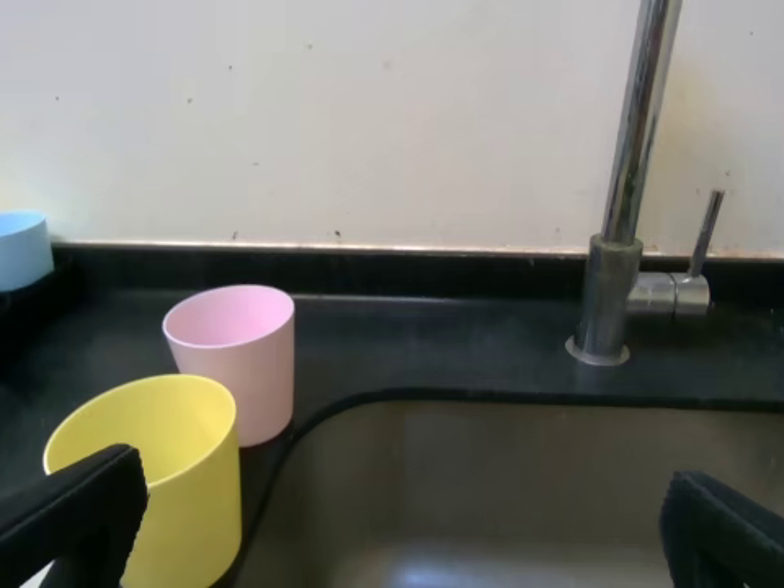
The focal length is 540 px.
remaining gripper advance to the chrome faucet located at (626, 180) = 0.324 metres
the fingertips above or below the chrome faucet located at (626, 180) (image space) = Below
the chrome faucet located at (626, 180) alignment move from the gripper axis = Right: 0.159 metres and down: 0.033 metres
